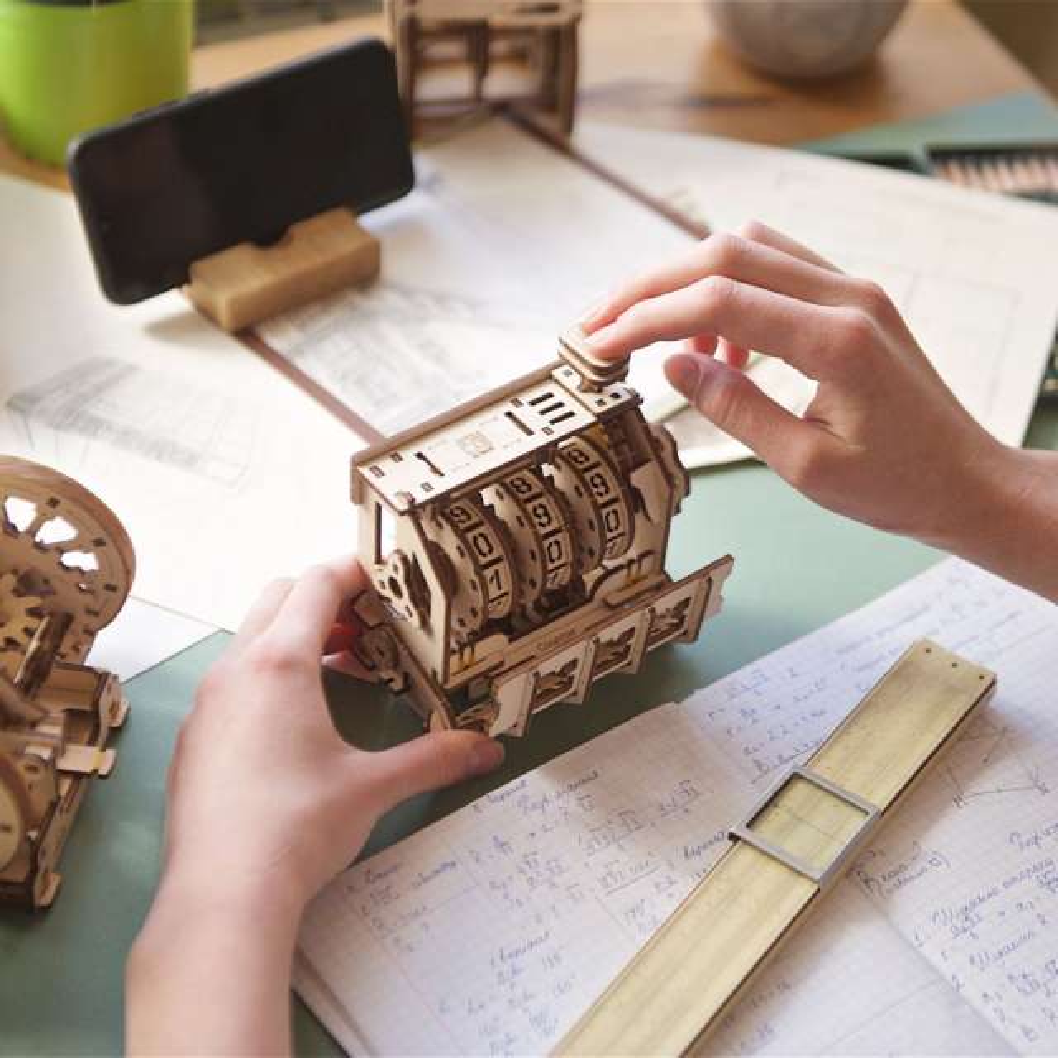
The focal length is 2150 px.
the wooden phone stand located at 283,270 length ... 0.084 metres
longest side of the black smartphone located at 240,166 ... 0.143 metres
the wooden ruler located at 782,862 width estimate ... 0.037 metres
